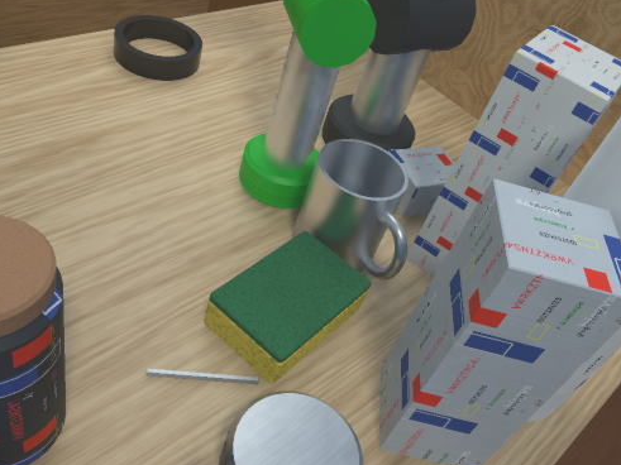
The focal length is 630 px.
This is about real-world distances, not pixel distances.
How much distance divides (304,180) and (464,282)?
23.5 cm

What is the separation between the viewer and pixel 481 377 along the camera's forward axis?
1.179 ft

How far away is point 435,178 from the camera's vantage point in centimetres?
59.9

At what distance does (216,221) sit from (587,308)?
317 mm

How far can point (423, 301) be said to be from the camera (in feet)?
1.363

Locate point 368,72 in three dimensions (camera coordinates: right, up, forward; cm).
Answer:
(5.6, 15.3, 60.4)

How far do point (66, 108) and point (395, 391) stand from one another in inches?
15.91

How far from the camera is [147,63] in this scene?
2.136 ft

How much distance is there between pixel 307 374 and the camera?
1.489 ft

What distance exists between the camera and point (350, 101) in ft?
2.186

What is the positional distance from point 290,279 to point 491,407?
16.8 centimetres

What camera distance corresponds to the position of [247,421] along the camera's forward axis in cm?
37.7

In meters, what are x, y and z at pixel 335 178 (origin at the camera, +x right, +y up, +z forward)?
(0.022, 0.047, 0.546)

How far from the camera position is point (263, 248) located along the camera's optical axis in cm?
53.1
